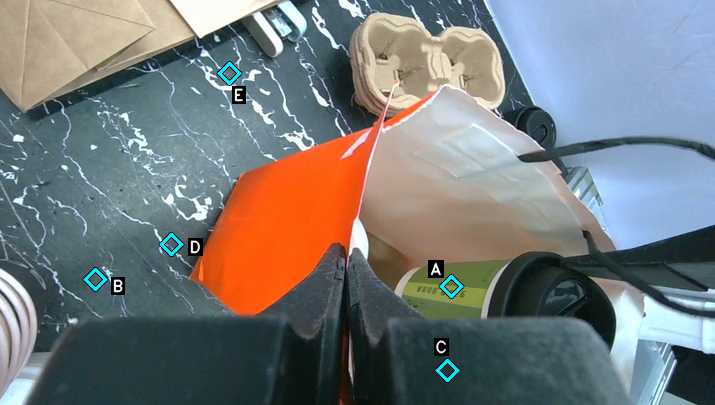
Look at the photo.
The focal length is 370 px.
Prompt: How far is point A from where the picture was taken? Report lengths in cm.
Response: 23

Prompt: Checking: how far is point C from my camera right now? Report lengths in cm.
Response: 3

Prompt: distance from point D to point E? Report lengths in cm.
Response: 18

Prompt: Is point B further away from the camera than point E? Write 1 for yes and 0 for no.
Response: 0

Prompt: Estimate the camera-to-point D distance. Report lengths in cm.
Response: 34

